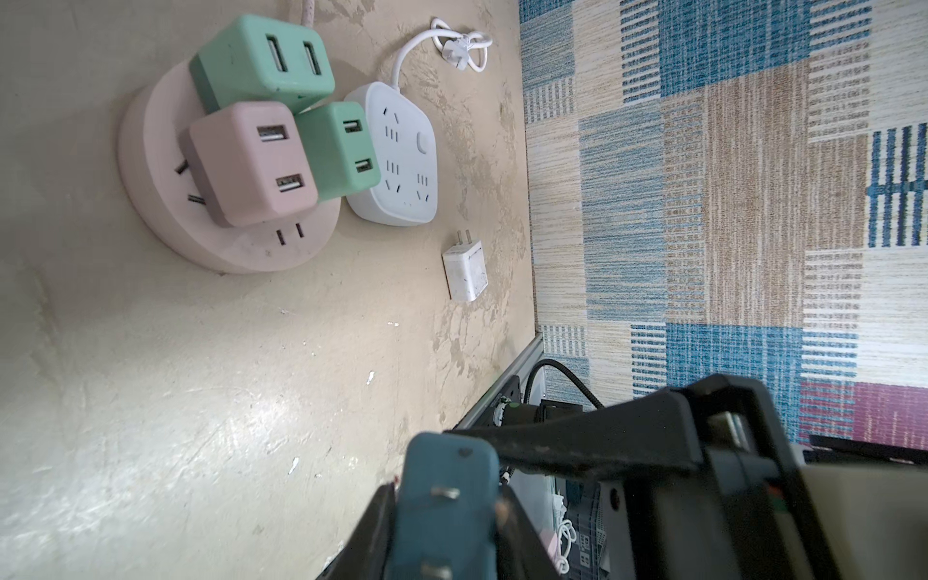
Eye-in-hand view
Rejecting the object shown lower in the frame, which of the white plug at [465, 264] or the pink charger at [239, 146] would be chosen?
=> the pink charger
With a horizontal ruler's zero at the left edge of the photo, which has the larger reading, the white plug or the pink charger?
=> the white plug
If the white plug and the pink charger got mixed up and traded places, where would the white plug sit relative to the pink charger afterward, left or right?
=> left
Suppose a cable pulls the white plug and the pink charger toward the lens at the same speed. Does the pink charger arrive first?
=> yes
